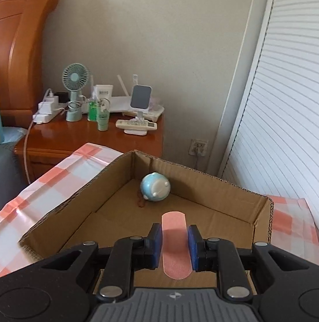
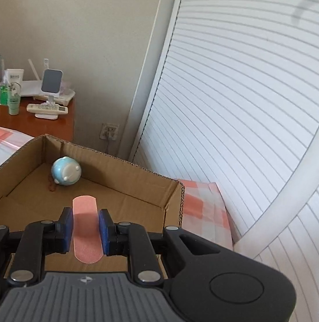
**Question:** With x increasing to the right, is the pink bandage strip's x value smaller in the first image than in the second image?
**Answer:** no

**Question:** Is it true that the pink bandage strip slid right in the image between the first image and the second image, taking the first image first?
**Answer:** no

